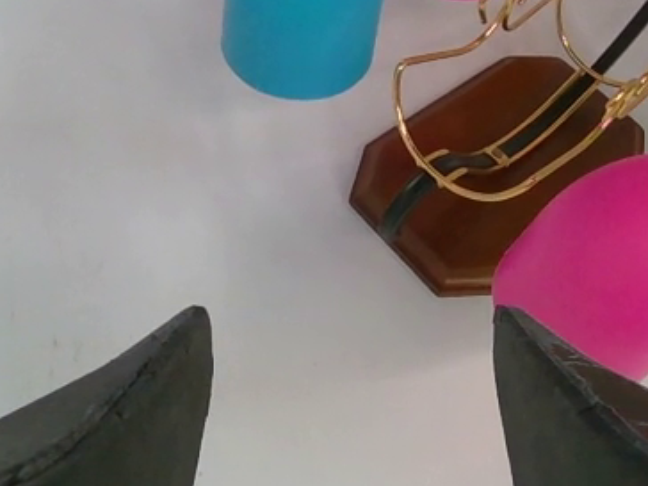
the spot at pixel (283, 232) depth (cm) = 46
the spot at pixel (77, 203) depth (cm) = 46
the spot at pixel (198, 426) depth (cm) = 14
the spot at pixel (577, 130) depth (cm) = 50
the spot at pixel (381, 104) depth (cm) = 51
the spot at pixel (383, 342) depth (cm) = 42
